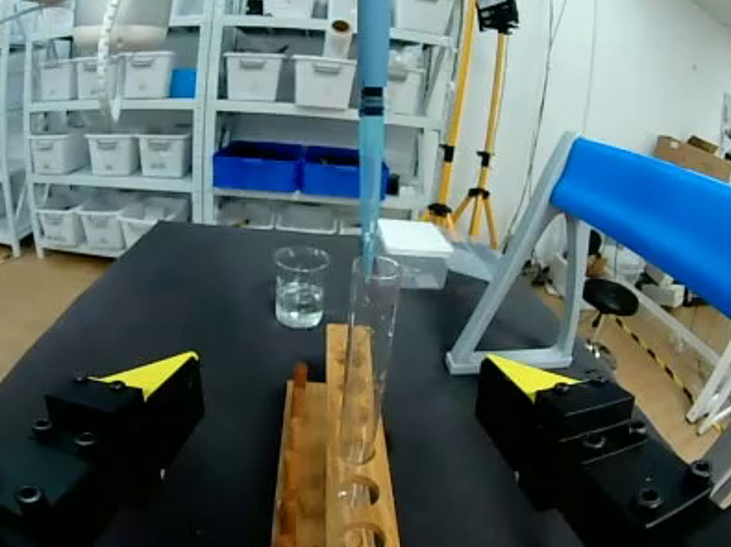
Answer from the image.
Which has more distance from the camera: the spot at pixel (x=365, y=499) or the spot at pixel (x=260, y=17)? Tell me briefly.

The spot at pixel (x=260, y=17) lies farther out.

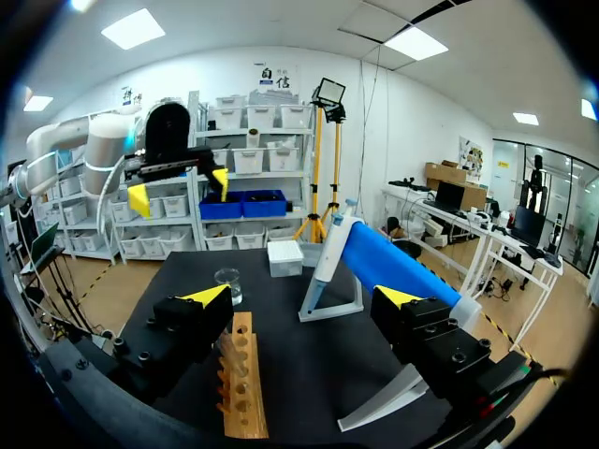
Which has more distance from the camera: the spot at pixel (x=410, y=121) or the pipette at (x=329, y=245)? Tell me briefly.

The spot at pixel (x=410, y=121) lies farther out.

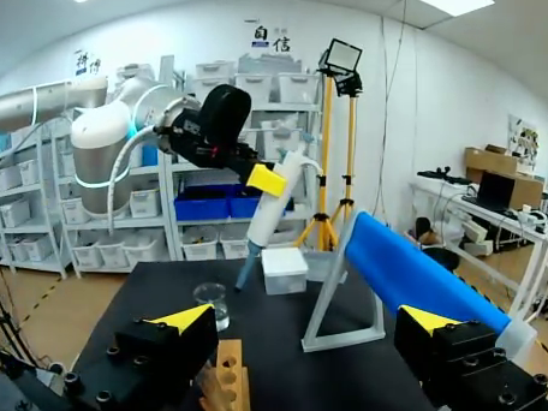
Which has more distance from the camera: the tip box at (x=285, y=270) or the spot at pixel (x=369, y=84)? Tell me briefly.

The spot at pixel (x=369, y=84) lies farther out.

